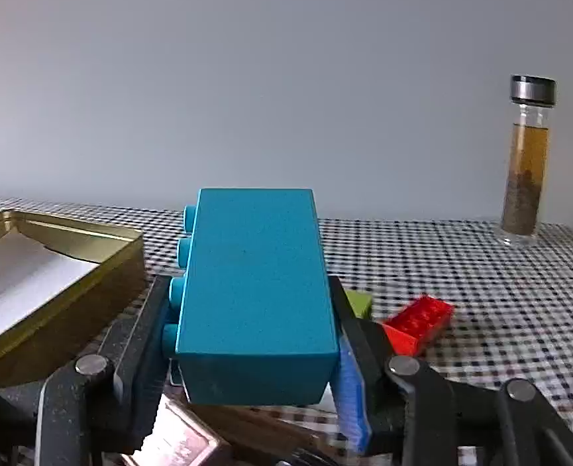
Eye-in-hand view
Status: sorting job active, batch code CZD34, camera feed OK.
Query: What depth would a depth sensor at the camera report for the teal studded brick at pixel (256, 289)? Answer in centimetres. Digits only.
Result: 10.4
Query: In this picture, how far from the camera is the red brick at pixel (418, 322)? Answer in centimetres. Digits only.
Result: 29.3
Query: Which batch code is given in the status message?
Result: The batch code is CZD34.
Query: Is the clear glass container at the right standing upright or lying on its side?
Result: Standing upright
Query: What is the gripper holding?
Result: The gripper is holding a teal toy brick with studs on one side.
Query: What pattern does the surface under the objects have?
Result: A small black-and-white check
